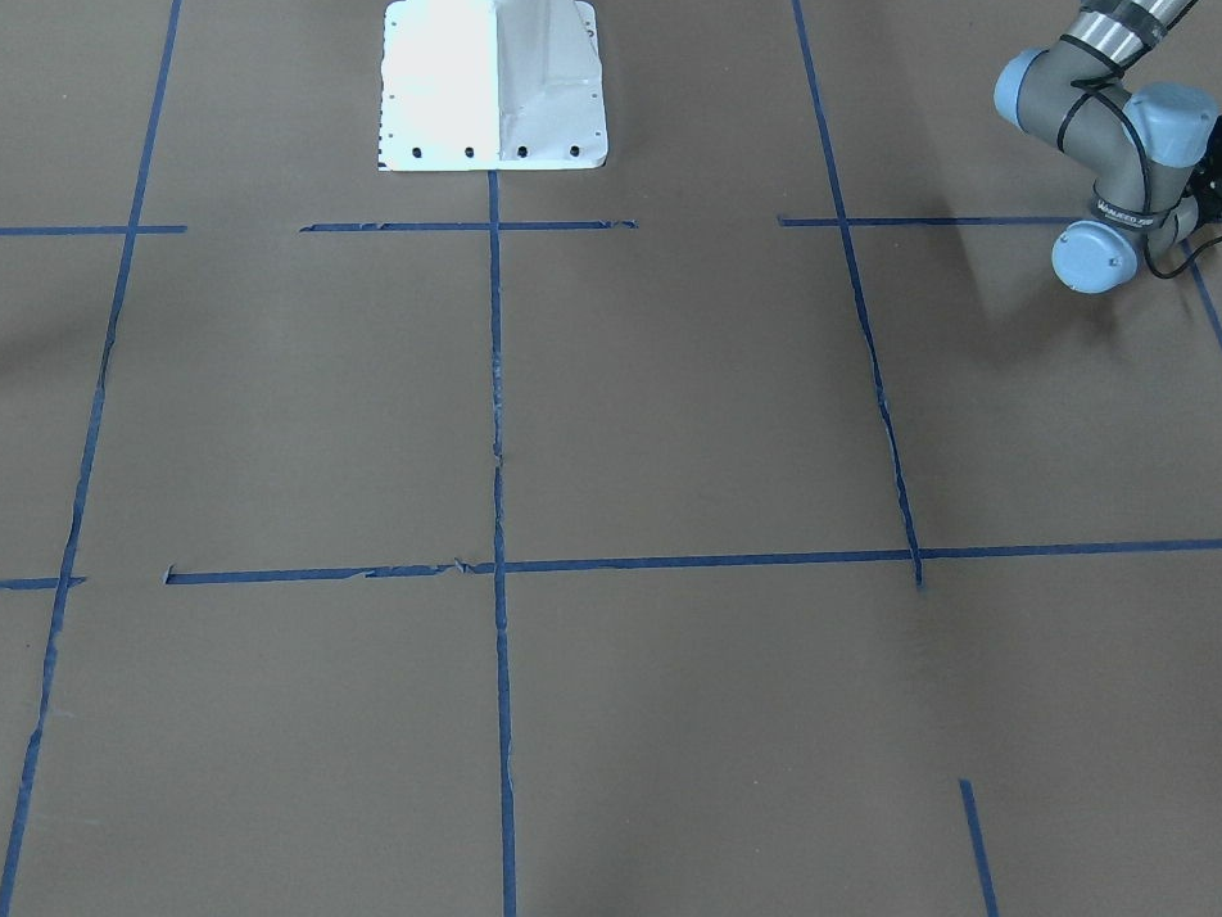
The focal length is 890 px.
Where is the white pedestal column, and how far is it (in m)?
(474, 82), 1.001 m
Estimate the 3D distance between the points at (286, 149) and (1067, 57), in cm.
83.8
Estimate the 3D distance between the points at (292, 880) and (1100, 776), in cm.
69.9
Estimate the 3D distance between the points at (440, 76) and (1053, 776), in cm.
96.1
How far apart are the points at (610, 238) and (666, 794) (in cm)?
58.7
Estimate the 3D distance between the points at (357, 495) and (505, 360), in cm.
20.6
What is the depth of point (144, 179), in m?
1.003
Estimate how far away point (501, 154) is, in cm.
100.9
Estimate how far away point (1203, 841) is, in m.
0.756
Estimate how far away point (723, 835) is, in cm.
74.9
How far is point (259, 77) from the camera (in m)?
1.070
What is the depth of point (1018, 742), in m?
0.784
